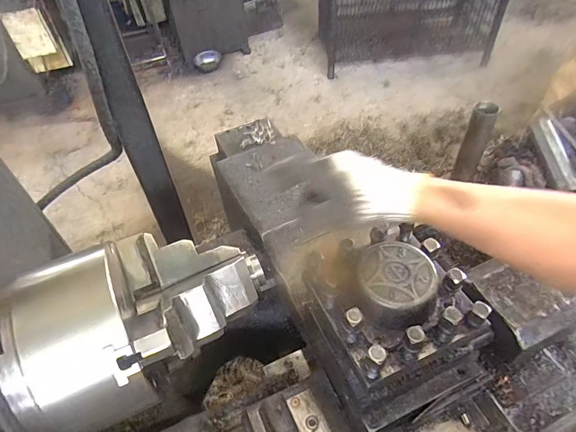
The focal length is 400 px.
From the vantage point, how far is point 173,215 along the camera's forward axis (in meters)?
1.059

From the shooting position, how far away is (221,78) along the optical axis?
103.50 inches

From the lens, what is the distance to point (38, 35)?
2.219 m

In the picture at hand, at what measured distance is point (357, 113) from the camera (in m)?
2.382

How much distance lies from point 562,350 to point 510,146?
0.469m

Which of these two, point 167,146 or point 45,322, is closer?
point 45,322

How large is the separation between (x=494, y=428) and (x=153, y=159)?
870 mm

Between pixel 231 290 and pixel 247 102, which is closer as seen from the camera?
pixel 231 290

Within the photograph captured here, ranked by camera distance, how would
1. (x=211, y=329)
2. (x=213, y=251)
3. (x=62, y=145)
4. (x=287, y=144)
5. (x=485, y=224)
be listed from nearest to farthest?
(x=485, y=224) < (x=211, y=329) < (x=213, y=251) < (x=287, y=144) < (x=62, y=145)

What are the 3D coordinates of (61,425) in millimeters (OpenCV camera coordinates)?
(-225, 208, 396)

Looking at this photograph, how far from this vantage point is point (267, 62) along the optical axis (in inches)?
108.78

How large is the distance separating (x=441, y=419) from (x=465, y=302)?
17.2cm

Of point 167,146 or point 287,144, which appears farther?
point 167,146

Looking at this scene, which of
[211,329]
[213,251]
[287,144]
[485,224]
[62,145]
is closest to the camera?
[485,224]

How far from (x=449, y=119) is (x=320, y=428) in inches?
81.32

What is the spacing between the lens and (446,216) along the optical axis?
0.381 metres

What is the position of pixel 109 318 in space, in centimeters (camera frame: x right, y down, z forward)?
(-18.2, 10.5, 40.6)

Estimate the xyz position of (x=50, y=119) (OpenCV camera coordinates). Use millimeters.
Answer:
(-1393, -567, 2331)

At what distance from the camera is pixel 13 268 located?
642 millimetres

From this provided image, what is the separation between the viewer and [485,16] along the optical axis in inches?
93.53

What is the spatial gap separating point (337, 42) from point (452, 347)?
2.340m

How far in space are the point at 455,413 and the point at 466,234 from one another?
0.268m

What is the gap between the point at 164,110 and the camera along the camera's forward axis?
255.9 centimetres
